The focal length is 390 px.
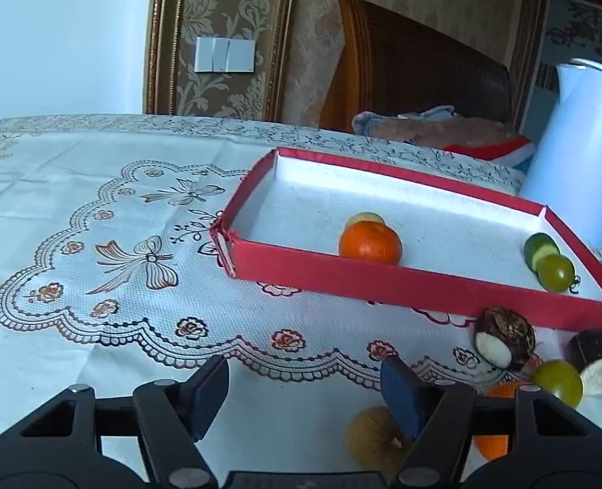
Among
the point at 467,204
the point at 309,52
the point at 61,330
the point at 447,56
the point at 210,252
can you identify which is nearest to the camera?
the point at 61,330

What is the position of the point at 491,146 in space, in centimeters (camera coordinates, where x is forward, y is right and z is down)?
(141.0, 76.0, -40.4)

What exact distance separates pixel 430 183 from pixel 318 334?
24.8 cm

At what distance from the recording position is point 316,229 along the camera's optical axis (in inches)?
12.66

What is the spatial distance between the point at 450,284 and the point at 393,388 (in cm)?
12.8

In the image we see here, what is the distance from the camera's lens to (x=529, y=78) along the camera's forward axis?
2.837 m

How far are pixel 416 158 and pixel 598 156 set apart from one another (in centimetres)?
28.5

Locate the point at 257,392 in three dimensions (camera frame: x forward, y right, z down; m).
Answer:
(0.174, -0.021, 0.069)

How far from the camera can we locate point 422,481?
2.21 inches

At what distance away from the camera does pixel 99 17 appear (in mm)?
679

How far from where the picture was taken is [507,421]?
0.083 metres

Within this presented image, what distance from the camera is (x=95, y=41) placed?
70.3 centimetres

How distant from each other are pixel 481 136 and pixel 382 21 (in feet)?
2.011

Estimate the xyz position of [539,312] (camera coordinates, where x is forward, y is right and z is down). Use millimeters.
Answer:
(237, 169, 46)

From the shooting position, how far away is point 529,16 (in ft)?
7.387

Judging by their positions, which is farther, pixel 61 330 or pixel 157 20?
pixel 157 20

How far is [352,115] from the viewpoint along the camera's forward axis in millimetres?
1213

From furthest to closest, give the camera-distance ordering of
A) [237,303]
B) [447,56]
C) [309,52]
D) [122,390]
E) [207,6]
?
1. [447,56]
2. [309,52]
3. [207,6]
4. [237,303]
5. [122,390]

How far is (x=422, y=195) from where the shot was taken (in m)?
0.399

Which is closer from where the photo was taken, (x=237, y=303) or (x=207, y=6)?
(x=237, y=303)

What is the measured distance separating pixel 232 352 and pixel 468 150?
47.63 inches

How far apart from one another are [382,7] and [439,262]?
135.4cm
